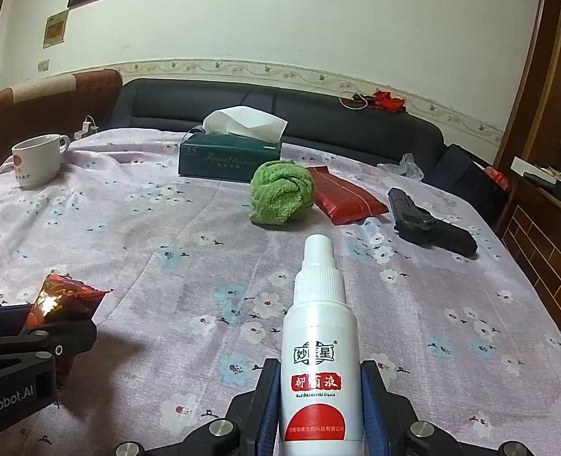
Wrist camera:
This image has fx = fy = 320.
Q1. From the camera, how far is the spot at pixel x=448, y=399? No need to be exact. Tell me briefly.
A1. Its depth is about 16 cm.

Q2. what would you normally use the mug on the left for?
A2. It's for drinking hot drinks like tea or coffee.

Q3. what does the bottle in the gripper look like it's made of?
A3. White plastic

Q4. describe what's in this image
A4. A robot gripper holds a white bottle with a red label over a floral cloth, with a tissue box, a mug, a green cloth, packets and a black gun-shaped object around it and a black sofa behind.

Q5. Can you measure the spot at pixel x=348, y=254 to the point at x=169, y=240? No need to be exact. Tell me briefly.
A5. Looks like 18 cm.

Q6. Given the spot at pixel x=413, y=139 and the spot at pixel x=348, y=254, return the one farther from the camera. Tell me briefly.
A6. The spot at pixel x=413, y=139 is farther.

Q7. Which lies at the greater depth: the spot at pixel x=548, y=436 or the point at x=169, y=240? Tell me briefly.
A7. The point at x=169, y=240 lies farther out.

